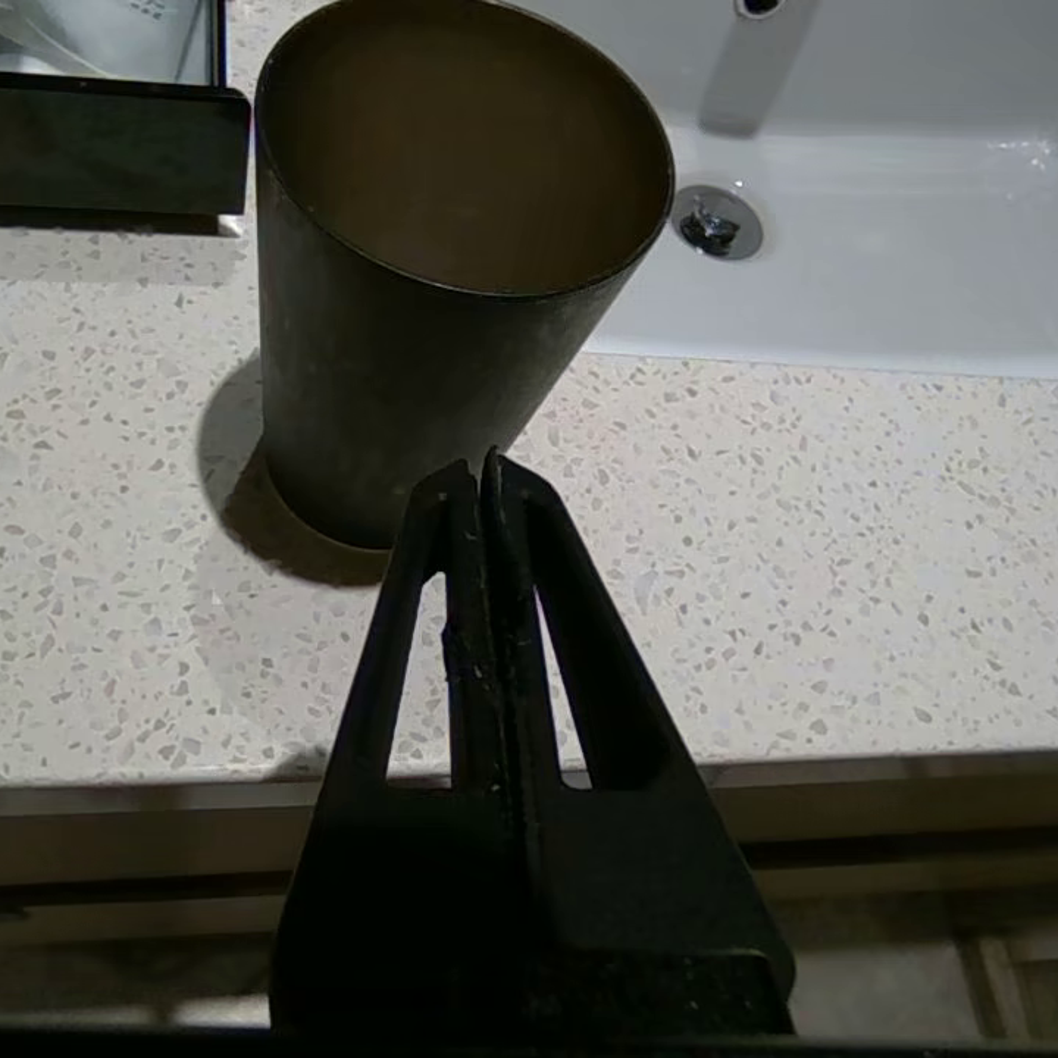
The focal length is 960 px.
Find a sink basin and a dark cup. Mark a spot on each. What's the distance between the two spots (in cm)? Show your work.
Sink basin: pixel (1010, 163), depth ≈ 60.2 cm
Dark cup: pixel (462, 141), depth ≈ 20.5 cm
Difference across the image ≈ 40.7 cm
Depth difference = 60.2 − 20.5 = 39.7 cm
Straight-line distance = √(difference across the image² + depth difference²) = √(40.7² + 39.7²) = 56.9 cm
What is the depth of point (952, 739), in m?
0.261
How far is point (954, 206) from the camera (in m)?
0.591
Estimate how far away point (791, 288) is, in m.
0.545
